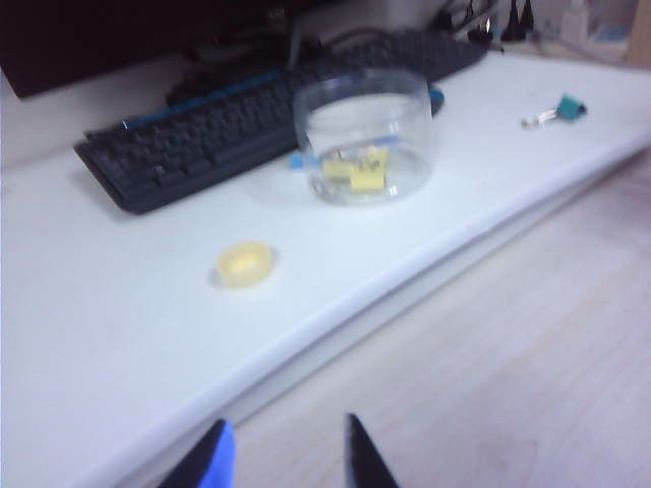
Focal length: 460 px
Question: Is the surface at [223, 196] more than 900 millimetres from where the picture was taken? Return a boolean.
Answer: False

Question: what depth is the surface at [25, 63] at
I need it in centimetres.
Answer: Approximately 41.8 centimetres

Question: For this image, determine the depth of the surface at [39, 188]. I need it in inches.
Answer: Approximately 18.0 inches

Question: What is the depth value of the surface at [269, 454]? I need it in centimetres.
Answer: Approximately 25.1 centimetres

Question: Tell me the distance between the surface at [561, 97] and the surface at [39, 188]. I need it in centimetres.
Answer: Approximately 50.8 centimetres

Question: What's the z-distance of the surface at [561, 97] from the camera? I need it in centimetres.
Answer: Approximately 42.8 centimetres

